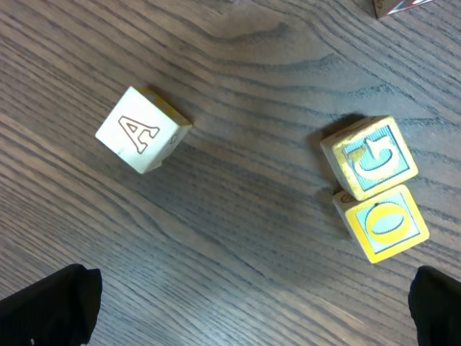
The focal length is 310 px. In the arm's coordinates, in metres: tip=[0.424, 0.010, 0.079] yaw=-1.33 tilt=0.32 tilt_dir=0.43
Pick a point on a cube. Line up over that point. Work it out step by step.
Cube: at (141, 130)
Going straight down, the gripper lands at: (250, 213)
Gap right in the picture: about -0.050 m
Gap up in the picture: about 0.046 m
Picture right, in the arm's axes = (cos(yaw), sin(yaw)) = (cos(-1.33), sin(-1.33)) = (0.238, -0.971)
Picture up, in the arm's axes = (-sin(yaw), cos(yaw)) = (0.971, 0.238)
Move = gap right * picture right + gap up * picture up = -0.050 * (0.238, -0.971) + 0.046 * (0.971, 0.238) = (0.033, 0.059) m
Target = tip + move = (0.424, 0.010) + (0.033, 0.059) = (0.457, 0.069) m
Distance to move = sqrt(0.033^2 + 0.059^2) = 0.068 m
Lined up before the move (within 0.02 m)? 0.068 >= 0.02, so no
